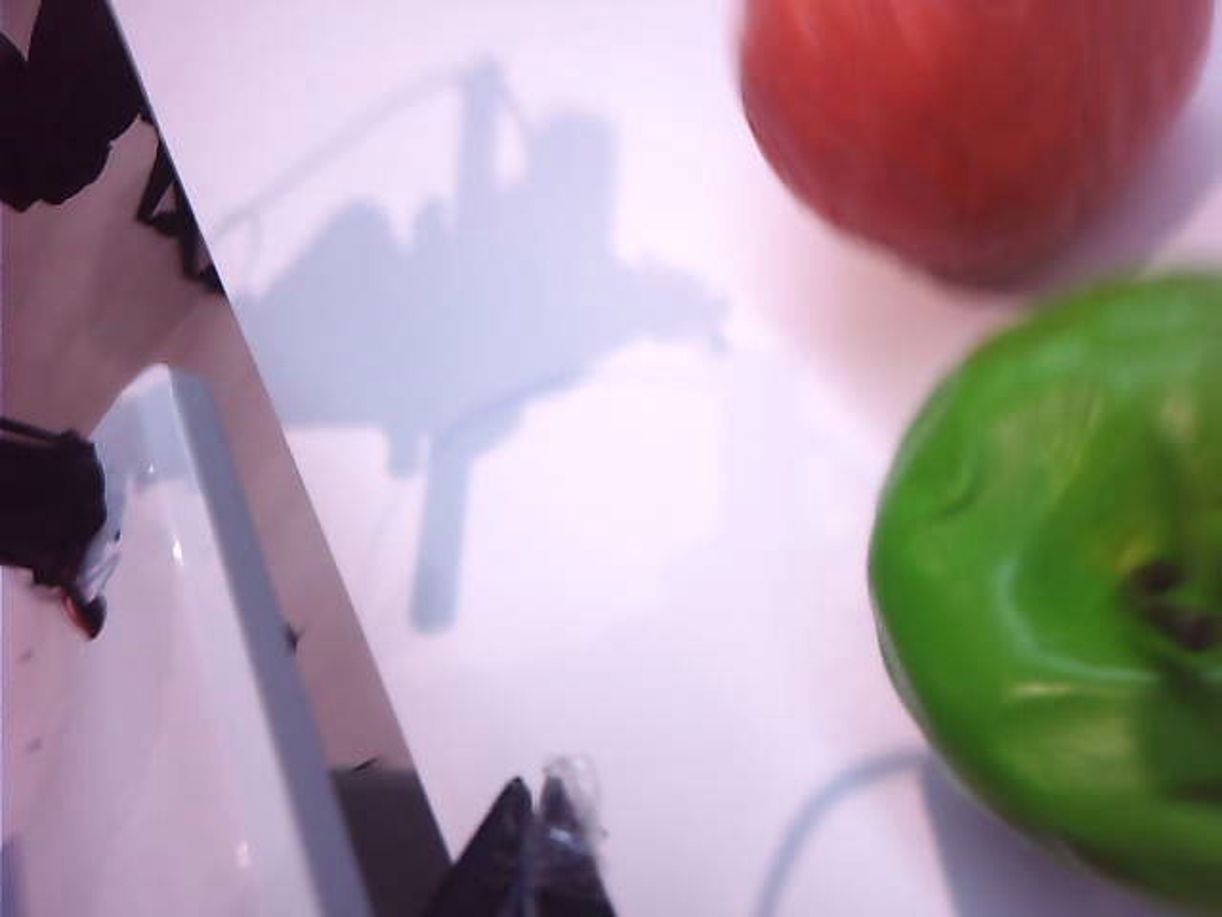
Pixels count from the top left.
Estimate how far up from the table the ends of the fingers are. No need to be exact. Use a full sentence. The fingertips are 99 millimetres off the table.
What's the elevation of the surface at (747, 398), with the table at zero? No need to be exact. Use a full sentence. The surface at (747, 398) is 0 millimetres above the table.
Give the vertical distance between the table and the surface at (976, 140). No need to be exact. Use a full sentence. Measured up from the table, the surface at (976, 140) is at 55 millimetres.
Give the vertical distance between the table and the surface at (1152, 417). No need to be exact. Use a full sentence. Relative to the table, the height of the surface at (1152, 417) is 68 millimetres.
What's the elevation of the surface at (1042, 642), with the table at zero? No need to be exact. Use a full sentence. Relative to the table, the height of the surface at (1042, 642) is 66 millimetres.
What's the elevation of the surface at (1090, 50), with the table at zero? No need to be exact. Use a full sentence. The surface at (1090, 50) is 54 millimetres above the table.
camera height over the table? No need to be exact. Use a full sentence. The camera is 174 millimetres above the table.
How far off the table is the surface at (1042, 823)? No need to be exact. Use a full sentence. Relative to the table, the height of the surface at (1042, 823) is 62 millimetres.
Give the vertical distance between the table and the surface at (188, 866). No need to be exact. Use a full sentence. The surface at (188, 866) is 0 millimetres above the table.
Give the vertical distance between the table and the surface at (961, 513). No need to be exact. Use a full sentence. The surface at (961, 513) is 67 millimetres above the table.
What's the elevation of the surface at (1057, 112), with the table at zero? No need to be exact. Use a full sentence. Measured up from the table, the surface at (1057, 112) is at 50 millimetres.
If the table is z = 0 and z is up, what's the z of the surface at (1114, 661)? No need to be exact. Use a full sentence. The surface at (1114, 661) is 67 millimetres above the table.
